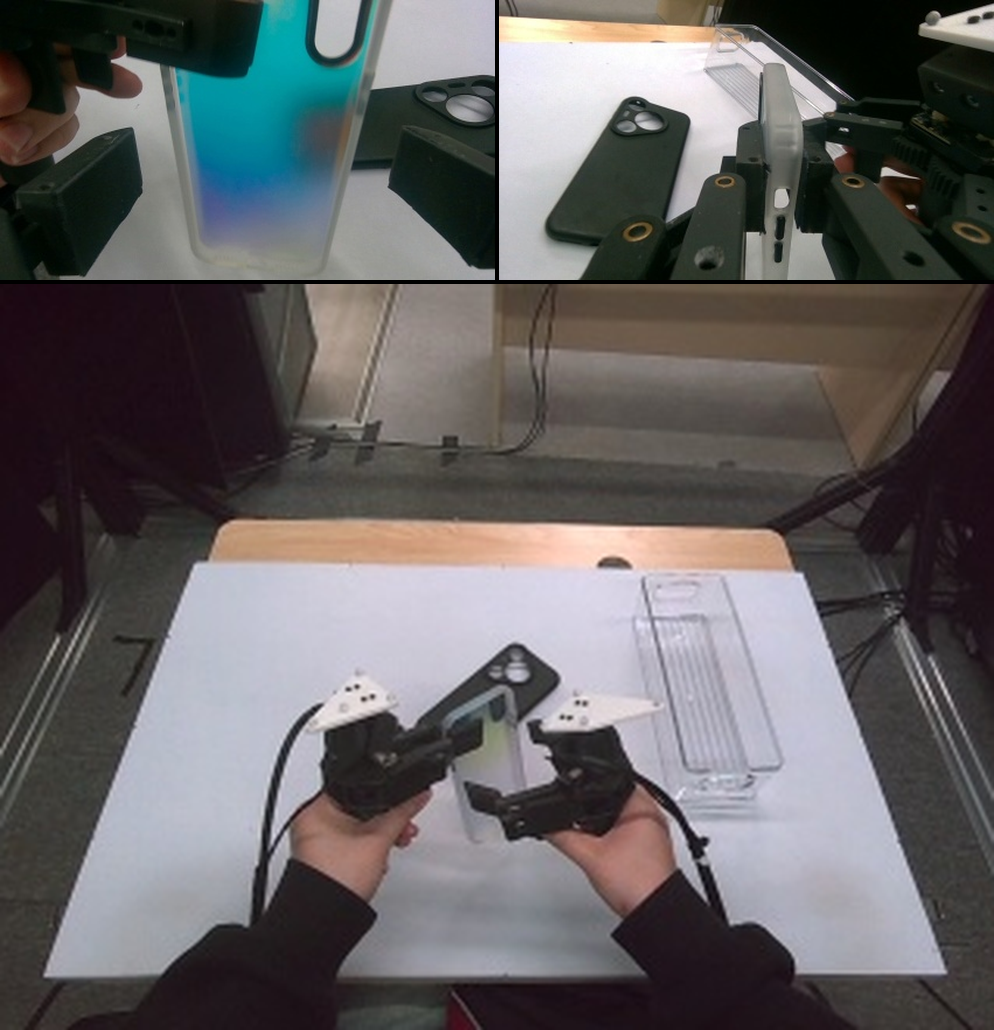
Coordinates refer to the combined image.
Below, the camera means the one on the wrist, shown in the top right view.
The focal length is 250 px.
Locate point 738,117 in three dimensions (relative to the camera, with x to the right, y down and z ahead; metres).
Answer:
(-0.011, -0.032, 0.354)

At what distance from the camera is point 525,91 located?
0.25 metres

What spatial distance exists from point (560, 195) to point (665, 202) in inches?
3.09

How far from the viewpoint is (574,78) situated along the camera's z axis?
11.28 inches

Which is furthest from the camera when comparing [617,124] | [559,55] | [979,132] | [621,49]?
[621,49]

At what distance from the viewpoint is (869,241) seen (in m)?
0.05

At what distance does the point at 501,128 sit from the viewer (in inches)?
8.44

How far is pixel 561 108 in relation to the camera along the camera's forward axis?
0.25m

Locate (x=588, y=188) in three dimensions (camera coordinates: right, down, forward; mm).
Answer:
(-123, 38, 196)

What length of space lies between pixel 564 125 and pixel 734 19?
3.565ft

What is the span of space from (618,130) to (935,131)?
251 mm

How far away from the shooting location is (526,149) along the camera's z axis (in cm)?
20.9

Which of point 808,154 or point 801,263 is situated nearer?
point 808,154

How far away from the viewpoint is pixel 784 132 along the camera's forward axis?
0.08 meters

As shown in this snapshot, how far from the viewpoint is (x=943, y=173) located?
12.2cm

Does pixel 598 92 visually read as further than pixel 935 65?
Yes

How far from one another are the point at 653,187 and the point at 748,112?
19.0 centimetres

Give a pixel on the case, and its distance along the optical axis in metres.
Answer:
(781, 135), 0.082 metres
